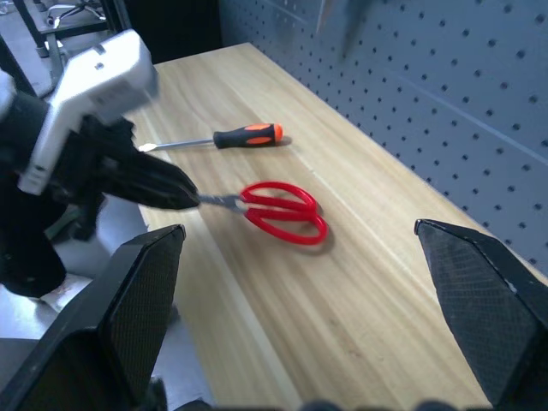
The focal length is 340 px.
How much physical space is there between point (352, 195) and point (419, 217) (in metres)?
0.071

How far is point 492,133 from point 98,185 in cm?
31.1

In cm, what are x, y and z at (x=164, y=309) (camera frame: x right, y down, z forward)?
(-2.7, 2.7, 8.7)

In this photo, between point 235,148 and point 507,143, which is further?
point 235,148

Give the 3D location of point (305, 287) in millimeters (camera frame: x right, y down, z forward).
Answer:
(30, 70, 291)

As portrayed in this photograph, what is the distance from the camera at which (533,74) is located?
9.44 inches

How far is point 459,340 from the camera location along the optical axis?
0.082 metres

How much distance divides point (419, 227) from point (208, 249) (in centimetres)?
24.1

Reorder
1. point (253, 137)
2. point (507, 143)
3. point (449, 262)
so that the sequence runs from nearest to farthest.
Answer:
point (449, 262) < point (507, 143) < point (253, 137)

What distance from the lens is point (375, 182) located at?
37.5 centimetres

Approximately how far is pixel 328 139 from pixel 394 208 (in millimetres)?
134

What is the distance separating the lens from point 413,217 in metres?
0.339

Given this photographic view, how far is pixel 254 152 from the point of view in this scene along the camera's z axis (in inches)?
16.46

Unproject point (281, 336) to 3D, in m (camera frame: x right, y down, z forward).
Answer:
(0.009, 0.101, 0.263)

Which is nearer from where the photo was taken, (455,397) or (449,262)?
(449,262)

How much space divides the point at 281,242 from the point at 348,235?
6.5 centimetres

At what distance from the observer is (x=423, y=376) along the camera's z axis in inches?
9.51

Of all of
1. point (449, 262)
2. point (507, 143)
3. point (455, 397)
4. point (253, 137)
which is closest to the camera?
point (449, 262)

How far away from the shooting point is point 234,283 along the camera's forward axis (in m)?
0.294

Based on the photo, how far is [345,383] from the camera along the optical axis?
240 mm

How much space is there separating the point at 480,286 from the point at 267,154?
356 mm

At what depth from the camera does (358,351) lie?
0.834 ft

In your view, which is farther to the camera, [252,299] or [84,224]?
[252,299]
